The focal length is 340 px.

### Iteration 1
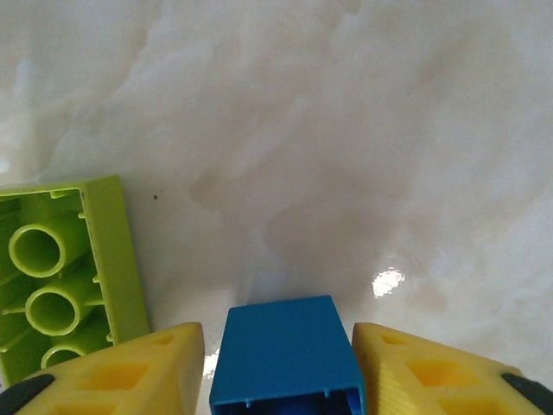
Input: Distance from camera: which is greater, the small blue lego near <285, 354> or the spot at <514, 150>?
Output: the spot at <514, 150>
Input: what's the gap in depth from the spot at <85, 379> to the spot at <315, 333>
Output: ~2.2 cm

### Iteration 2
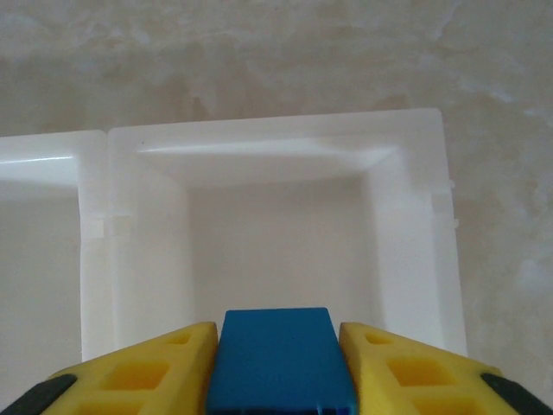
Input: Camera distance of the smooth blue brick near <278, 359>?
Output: ~8.1 cm
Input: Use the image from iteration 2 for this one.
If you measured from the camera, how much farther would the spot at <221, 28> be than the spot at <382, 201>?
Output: ~4.5 cm
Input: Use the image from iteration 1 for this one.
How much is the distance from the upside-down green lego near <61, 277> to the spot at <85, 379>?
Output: ~3.4 cm
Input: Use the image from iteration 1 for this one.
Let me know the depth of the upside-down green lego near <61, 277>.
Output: ~8.8 cm
